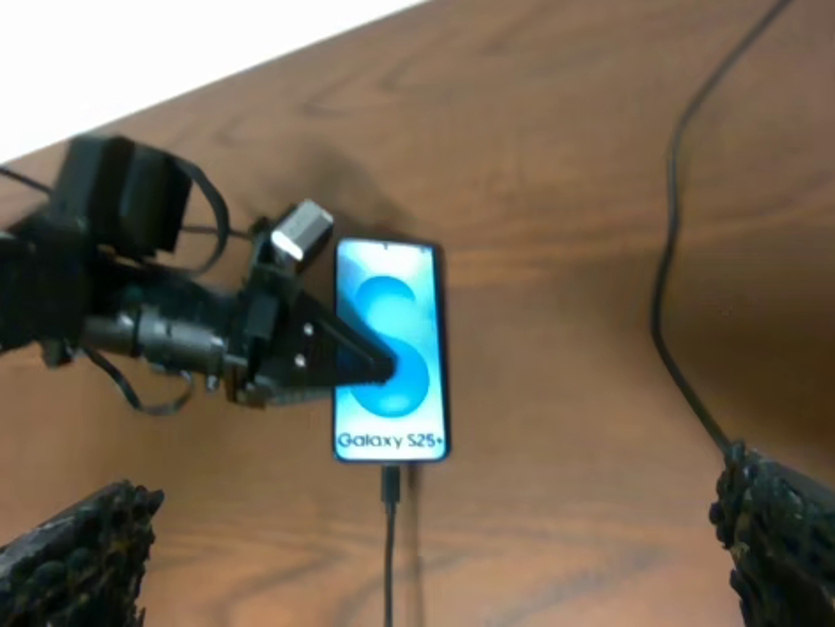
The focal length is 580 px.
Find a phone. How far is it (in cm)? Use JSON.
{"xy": [391, 415], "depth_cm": 36.7}
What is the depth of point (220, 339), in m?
0.332
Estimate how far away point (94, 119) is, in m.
0.752
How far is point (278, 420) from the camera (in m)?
0.440
